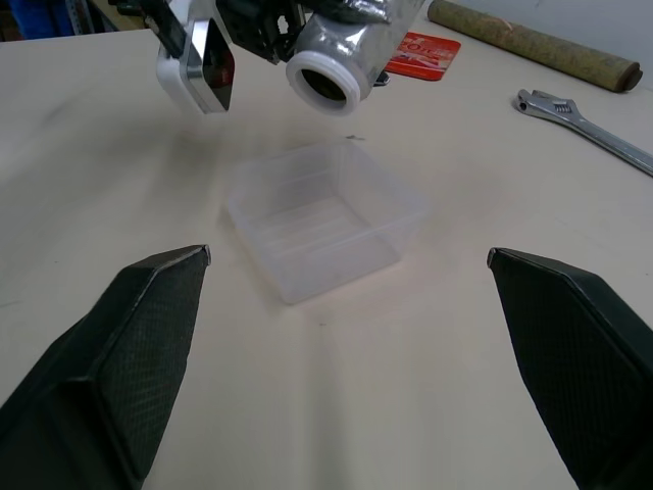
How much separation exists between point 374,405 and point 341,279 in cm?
8.3

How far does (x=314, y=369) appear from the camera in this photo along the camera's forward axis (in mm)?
221

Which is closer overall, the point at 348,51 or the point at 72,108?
the point at 348,51

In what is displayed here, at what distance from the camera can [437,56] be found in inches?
24.84

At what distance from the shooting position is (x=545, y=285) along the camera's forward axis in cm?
7.8

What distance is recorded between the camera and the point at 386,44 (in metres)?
0.22

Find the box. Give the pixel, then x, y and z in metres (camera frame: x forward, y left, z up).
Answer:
(337, 268), at (0.250, -0.009, -0.016)

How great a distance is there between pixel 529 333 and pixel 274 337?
0.17m

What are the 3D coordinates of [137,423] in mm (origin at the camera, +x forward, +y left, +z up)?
(63, 29, -28)

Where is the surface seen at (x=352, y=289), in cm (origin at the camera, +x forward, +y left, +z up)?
(26.7, -1.9, -3.0)

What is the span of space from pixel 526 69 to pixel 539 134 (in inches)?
9.22

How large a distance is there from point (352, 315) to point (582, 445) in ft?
0.61

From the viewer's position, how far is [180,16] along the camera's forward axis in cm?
21.4

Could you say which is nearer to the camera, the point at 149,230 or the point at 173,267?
the point at 173,267

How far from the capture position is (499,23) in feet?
2.25

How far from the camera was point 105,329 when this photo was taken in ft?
0.20

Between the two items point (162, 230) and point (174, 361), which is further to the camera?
point (162, 230)

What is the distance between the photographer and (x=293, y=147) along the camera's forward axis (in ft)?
1.27
